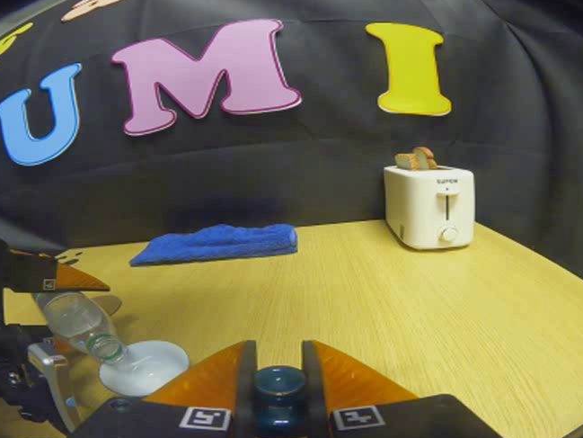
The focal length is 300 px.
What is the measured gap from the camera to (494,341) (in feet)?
0.710

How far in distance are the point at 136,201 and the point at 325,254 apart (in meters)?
0.470

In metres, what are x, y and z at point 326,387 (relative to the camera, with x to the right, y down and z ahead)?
(0.014, 0.068, 0.087)

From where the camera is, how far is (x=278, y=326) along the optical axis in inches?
12.59

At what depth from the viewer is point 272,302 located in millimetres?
376

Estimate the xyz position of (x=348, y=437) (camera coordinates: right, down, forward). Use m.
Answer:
(0.016, 0.062, 0.052)

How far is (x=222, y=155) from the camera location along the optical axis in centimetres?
60.1

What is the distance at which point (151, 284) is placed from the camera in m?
0.464

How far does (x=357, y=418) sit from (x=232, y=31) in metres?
0.691

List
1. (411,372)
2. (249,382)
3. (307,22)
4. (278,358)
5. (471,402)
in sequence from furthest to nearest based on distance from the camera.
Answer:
(307,22)
(278,358)
(411,372)
(471,402)
(249,382)

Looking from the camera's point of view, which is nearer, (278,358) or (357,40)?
(278,358)

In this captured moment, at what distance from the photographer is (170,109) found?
0.547m

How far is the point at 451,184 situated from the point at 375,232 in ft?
0.771

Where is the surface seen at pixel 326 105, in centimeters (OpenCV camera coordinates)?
(7.6, -27.2, 56.5)

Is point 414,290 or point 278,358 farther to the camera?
point 414,290

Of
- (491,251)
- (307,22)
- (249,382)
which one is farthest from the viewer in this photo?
(307,22)

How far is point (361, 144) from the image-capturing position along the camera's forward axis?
603 millimetres

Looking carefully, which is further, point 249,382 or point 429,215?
point 429,215

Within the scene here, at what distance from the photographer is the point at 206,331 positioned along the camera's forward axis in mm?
318

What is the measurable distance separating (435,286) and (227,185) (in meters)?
0.481

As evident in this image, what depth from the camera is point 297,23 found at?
489 mm

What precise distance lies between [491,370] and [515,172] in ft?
2.189

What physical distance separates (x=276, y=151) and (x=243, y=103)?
137 millimetres
